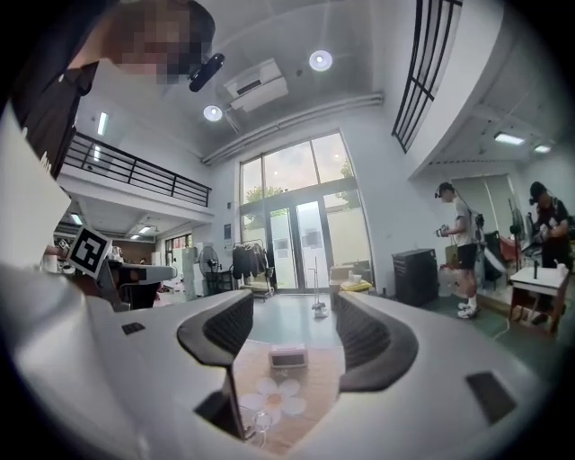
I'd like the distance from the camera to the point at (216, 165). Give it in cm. 462.5 cm
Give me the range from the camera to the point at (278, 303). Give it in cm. 280.7 cm
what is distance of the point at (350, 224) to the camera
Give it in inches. 118.4 in
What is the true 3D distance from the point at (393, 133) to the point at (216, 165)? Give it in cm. 585.4 cm
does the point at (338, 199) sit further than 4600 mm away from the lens No
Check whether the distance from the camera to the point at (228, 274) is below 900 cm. Yes
